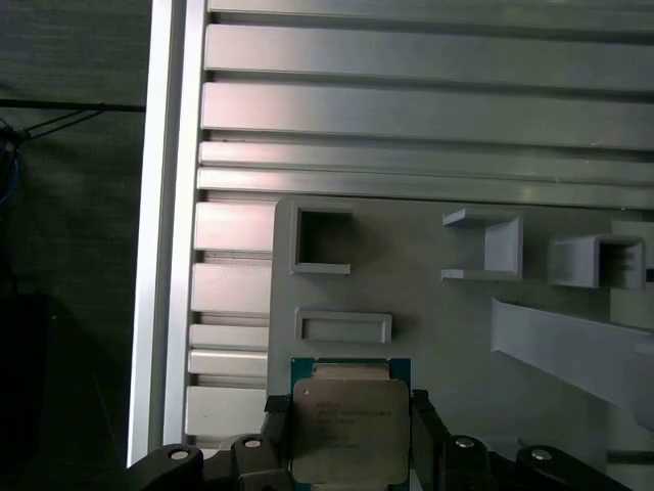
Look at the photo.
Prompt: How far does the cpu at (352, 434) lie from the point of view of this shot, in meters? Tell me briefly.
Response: In camera coordinates, the cpu at (352, 434) has a depth of 0.145m.

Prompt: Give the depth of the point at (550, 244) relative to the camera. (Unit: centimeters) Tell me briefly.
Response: From where the picture was taken, the point at (550, 244) is about 25.7cm away.

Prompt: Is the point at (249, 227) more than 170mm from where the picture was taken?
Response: Yep

